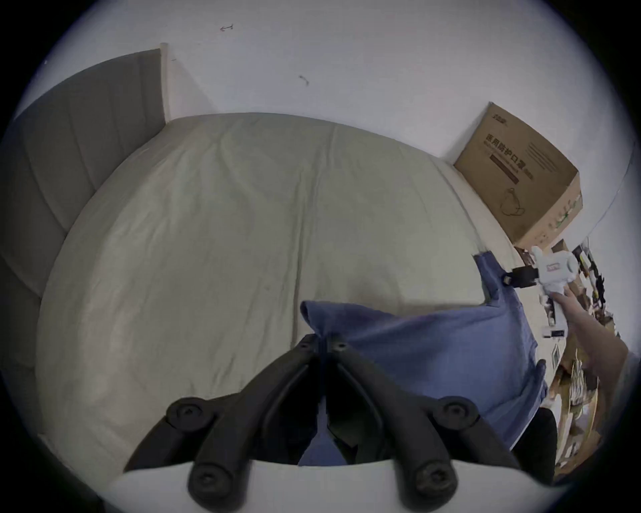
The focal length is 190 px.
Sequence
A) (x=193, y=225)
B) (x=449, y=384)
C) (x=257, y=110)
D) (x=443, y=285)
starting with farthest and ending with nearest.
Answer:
(x=257, y=110), (x=443, y=285), (x=193, y=225), (x=449, y=384)

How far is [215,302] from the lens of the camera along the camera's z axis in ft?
0.658

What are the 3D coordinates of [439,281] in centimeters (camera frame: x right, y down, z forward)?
(21.6, 4.3, 30.0)

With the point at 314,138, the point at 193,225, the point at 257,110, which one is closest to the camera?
the point at 193,225

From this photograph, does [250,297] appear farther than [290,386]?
Yes

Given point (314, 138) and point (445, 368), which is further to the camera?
point (314, 138)

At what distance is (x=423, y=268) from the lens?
30.7 centimetres

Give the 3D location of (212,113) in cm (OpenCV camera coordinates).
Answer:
(-46.7, -62.2, 57.3)

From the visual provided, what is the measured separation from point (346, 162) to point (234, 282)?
407 mm

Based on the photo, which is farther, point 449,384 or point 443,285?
point 443,285

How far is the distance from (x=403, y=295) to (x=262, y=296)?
0.200 m

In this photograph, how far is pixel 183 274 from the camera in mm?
207

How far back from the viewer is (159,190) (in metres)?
0.276

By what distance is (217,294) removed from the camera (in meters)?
0.206

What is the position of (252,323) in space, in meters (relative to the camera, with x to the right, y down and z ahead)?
(-0.077, 0.075, 0.199)

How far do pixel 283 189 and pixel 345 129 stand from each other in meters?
0.535

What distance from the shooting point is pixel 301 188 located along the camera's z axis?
0.352m

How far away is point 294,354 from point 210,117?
0.866 metres

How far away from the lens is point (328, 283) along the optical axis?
25.0 cm

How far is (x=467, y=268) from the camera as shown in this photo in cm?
34.3

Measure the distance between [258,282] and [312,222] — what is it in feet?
0.440

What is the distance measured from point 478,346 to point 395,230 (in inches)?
10.54

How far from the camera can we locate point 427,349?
209mm
